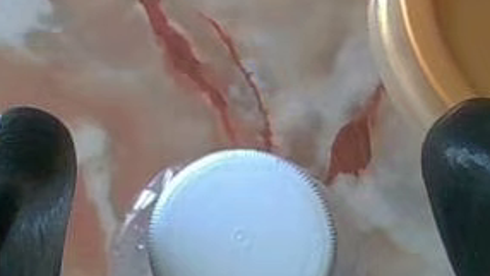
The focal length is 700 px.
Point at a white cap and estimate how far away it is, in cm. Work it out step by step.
Pixel: (240, 222)
Endpoints: (149, 241), (334, 241)
Apparent size = 334 - 149 = 185 px
Actual size ≈ 2.9 cm
Distance = focal length × actual size / apparent size = 700 × 2.9 / 185 = 11.0 cm
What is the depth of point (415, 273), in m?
0.220
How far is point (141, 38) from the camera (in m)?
0.258
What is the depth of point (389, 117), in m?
0.241
